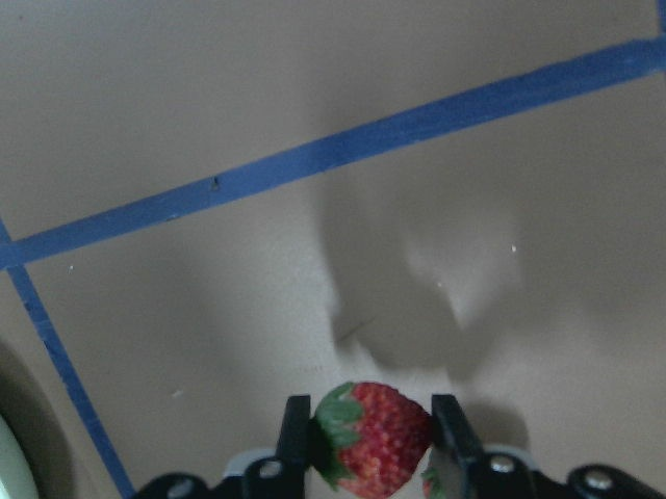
- How much further from the camera does the spot at <98, 236> appear to be than the spot at <453, 141>?
- by 4.0cm
- How much further from the camera does the spot at <122, 377> appear to be than the spot at <476, 250>?
- by 5.1cm
- So how far away from us is the spot at <574, 240> in this picture?
- Approximately 14.1cm.
- Tell me the distance from the camera to the spot at <279, 183>.
- Roughly 15.7cm.
